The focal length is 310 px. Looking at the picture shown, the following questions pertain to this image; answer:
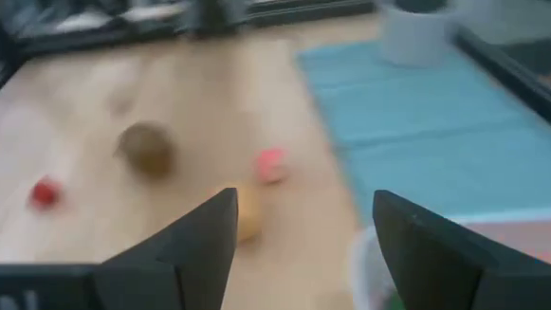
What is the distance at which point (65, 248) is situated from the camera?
0.891 ft

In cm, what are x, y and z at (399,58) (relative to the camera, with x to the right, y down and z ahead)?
(17.2, -13.4, 42.9)

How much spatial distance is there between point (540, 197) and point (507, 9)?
115.27 inches

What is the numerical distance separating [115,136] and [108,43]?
0.277 meters

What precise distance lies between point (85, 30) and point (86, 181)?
38.5cm

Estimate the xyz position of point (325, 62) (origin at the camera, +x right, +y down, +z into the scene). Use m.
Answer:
(0.074, -0.138, 0.460)

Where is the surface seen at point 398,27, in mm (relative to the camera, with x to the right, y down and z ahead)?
(162, -169, 407)

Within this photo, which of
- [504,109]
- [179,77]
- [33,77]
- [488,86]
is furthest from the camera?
[33,77]

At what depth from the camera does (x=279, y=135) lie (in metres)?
0.357

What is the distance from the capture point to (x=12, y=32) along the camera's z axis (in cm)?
53.0

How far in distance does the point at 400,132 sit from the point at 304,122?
108mm

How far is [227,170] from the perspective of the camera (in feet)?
1.067

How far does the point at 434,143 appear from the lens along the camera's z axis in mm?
325

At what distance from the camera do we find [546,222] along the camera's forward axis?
0.543 ft

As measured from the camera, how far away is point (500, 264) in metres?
0.058

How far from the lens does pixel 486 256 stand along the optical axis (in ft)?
0.200

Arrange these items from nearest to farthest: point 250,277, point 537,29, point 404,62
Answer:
point 250,277 < point 404,62 < point 537,29

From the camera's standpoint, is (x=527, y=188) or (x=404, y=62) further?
(x=404, y=62)

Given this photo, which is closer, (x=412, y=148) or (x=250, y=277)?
(x=250, y=277)

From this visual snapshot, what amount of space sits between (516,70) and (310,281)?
0.369 meters

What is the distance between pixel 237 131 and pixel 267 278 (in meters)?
0.183

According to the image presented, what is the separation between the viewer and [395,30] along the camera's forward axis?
1.353 ft

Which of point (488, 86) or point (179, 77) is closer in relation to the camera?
point (488, 86)
